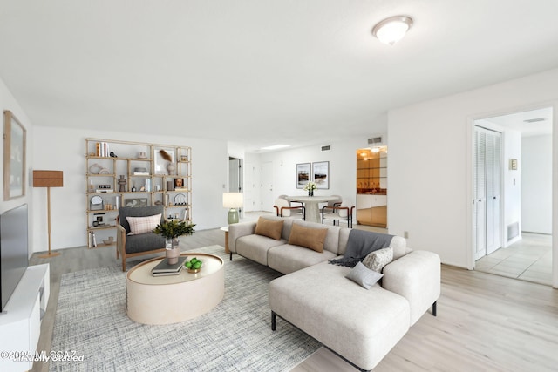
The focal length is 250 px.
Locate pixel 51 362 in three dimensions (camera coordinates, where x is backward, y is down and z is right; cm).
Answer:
(-184, 128, -164)

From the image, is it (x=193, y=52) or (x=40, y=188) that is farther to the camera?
(x=40, y=188)

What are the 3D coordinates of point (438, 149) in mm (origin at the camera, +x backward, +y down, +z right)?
(-3742, -538, 2349)

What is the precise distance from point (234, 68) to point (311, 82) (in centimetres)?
93

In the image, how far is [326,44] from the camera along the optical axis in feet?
7.21

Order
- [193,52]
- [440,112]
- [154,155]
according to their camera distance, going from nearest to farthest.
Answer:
[193,52] → [440,112] → [154,155]

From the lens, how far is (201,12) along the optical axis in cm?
177

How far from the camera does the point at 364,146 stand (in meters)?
7.09

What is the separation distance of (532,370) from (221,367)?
2.10 metres

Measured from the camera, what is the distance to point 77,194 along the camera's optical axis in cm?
517

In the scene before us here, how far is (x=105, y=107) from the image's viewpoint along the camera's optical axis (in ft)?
12.7

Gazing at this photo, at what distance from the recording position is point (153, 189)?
5832mm

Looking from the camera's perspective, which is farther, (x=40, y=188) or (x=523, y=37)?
(x=40, y=188)

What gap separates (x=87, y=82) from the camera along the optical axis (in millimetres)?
2918

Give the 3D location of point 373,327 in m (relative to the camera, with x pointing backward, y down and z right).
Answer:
(-1.57, 0.87, 0.58)

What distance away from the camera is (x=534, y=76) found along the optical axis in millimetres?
2934

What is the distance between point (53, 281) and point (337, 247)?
12.1 ft

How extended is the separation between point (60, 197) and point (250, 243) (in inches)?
165

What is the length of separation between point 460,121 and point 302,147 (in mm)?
5634

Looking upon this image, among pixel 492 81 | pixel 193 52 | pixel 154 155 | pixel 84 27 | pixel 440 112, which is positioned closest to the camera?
pixel 84 27

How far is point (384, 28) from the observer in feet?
6.27

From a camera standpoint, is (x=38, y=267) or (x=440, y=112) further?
(x=440, y=112)

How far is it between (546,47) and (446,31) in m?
1.15
